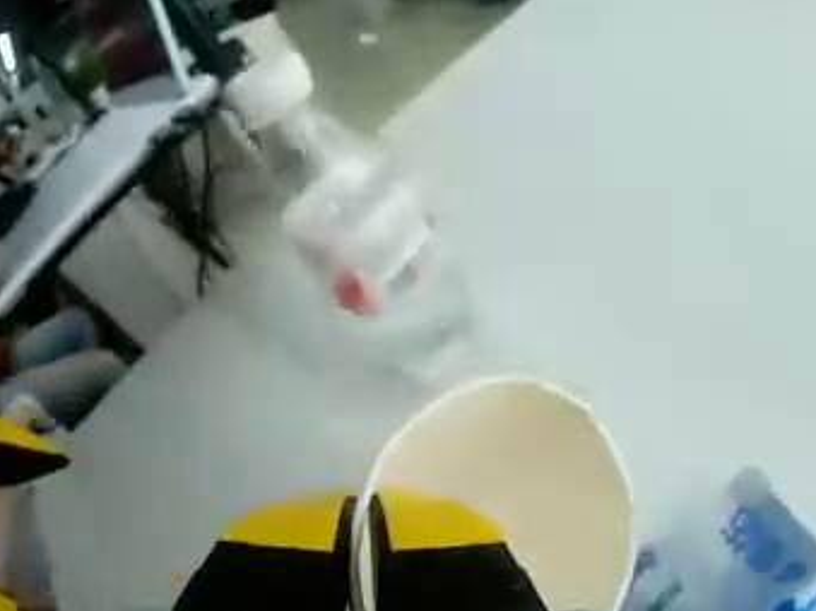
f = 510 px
Query: If the photo were rotated 180 degrees, would the bottle located at <355, 215> be to the left or right of the paper cup?
Result: right
Query: If an editor dragged the two together until they overlapped, respecting occlusion by depth, which of the bottle located at <355, 215> or the paper cup would get covered?
Result: the bottle
Query: If something moved straight from the lens to each object at the same pace, which trip, to the paper cup or the bottle located at <355, 215>, would be quicker?
Result: the paper cup
Query: If the camera photo were rotated 360 degrees, which side of the bottle located at <355, 215> would the paper cup appear on: right or left?
Result: right
